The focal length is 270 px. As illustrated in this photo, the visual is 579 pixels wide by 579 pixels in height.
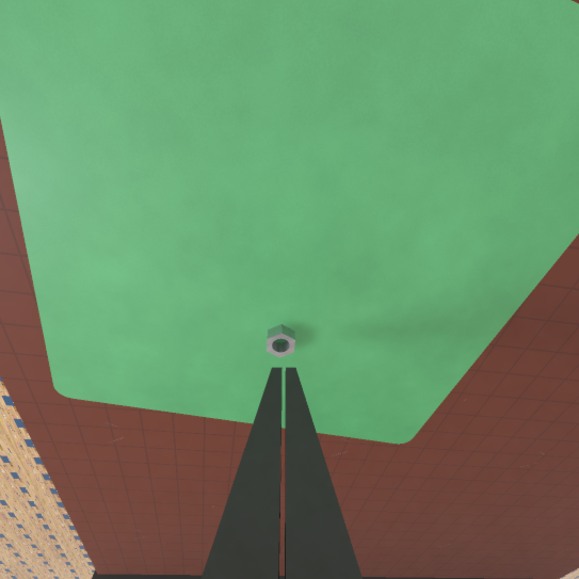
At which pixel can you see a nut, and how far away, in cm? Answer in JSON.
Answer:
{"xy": [280, 346], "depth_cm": 19.7}

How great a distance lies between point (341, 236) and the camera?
161 mm

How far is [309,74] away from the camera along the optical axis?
12.3 centimetres

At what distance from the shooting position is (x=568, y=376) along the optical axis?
0.232 m

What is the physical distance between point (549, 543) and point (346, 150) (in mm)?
642

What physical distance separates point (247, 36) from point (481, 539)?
0.622 meters

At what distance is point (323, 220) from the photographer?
6.15 inches

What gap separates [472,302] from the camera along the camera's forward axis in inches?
7.42

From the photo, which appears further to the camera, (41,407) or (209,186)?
(41,407)

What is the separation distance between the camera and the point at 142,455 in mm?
267

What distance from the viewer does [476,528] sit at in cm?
37.8

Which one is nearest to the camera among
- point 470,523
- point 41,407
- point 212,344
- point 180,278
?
point 180,278

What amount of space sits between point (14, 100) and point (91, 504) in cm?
39.3

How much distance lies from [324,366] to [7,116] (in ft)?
0.756

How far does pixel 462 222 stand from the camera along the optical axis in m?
0.160

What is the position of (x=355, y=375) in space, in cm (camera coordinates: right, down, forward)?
(5.3, 6.9, 22.0)

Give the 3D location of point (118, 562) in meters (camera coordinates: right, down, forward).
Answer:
(-0.246, 0.393, 0.396)

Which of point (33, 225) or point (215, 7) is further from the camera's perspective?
point (33, 225)
